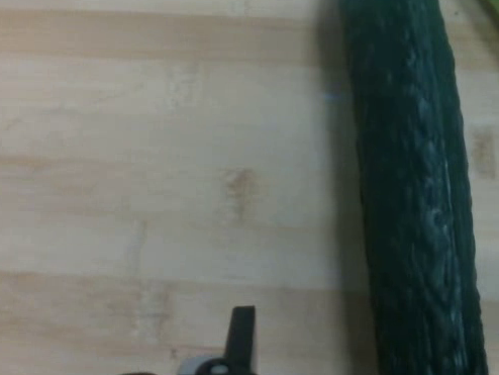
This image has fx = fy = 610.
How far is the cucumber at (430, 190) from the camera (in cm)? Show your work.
Actual size ≈ 3.7 cm
Edge pixels: (362, 198), (469, 187)
Size in pixels = √((469 - 362)² + (198 - 187)²) = 108 px
Distance from the camera = focal length × actual size / size in pixels = 610 × 3.7 / 108 = 20.9 cm
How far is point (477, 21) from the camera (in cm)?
26.5
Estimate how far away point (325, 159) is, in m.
0.249
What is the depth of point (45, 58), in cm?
27.2
